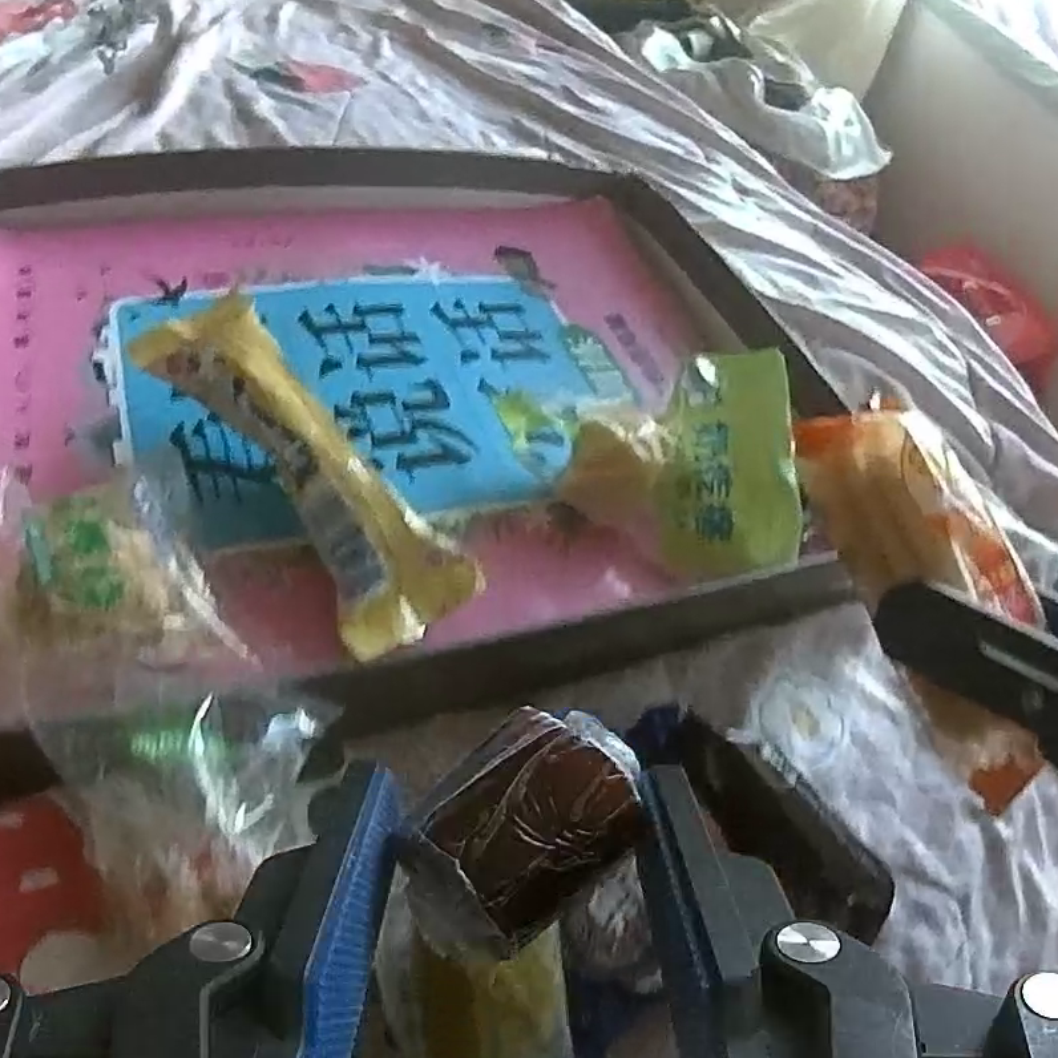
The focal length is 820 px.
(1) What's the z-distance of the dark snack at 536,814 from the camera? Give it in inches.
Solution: 4.2
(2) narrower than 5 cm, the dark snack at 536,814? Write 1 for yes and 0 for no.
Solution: 1
